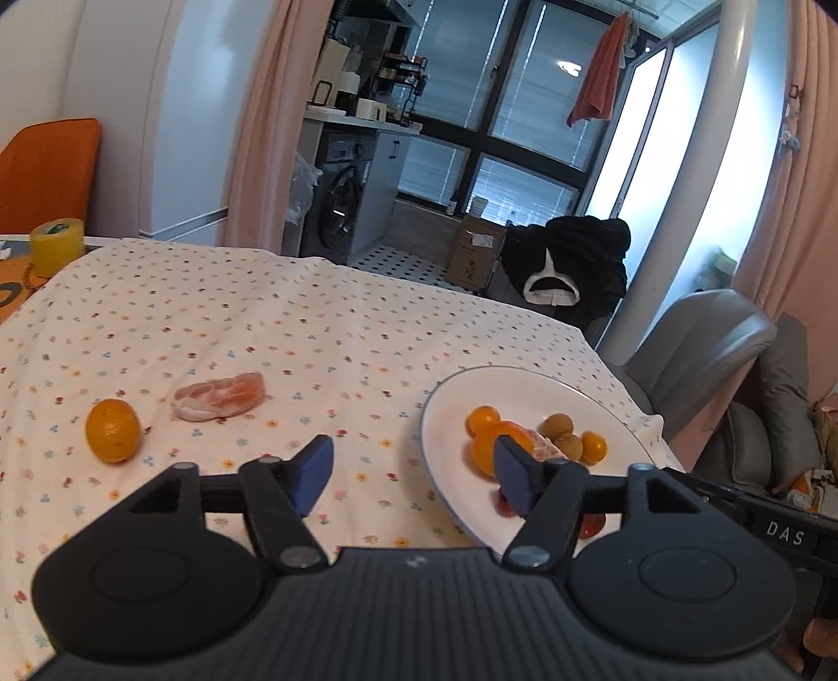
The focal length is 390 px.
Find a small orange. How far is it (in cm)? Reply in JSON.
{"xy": [484, 417], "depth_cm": 28.9}
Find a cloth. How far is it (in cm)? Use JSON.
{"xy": [595, 100], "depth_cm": 153.0}
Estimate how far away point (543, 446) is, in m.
0.28
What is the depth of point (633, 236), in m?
1.38
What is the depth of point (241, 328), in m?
0.33
